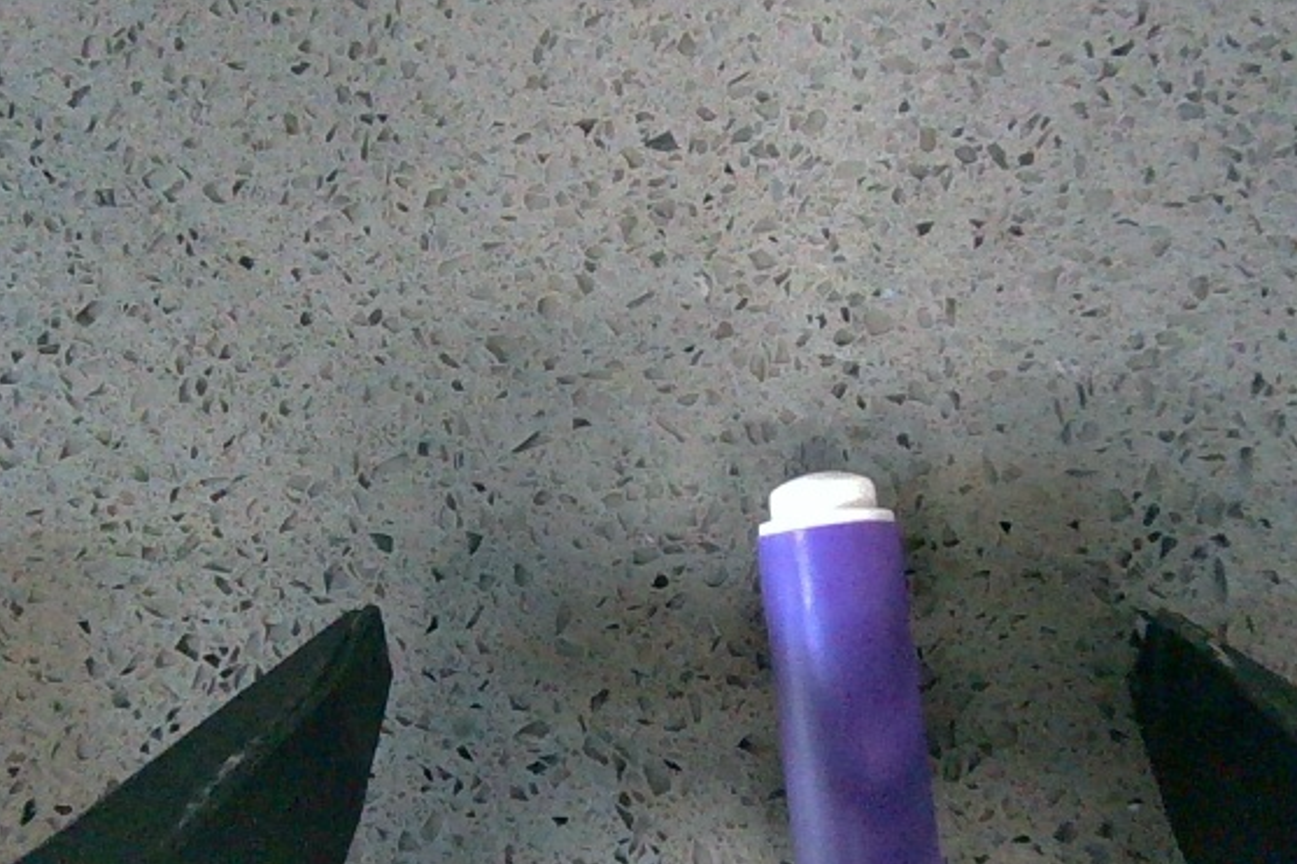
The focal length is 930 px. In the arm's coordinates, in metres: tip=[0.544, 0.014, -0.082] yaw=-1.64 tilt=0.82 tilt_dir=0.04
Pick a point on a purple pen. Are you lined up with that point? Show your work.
Purple pen: at (853, 767)
Going straight down, the gripper lands at: (747, 649)
Offset right in the picture ≈ 0.011 m
Offset up in the picture ≈ -0.012 m
Picture right, in the arm's axes = (cos(yaw), sin(yaw)) = (cos(-1.64), sin(-1.64)) = (-0.069, -0.998)
Picture up, in the arm's axes = (-sin(yaw), cos(yaw)) = (0.998, -0.069)
Move = offset right × picture right + offset up × picture up = 0.011 × (-0.069, -0.998) + (-0.012) × (0.998, -0.069) = (-0.013, -0.010) m
Goal = tip + move = (0.544, 0.014) + (-0.013, -0.010) = (0.531, 0.004) m
Distance to move = √((-0.013)² + (-0.010)²) = 0.016 m
Lined up (within 0.02 m)? 0.016 < 0.02, so yes
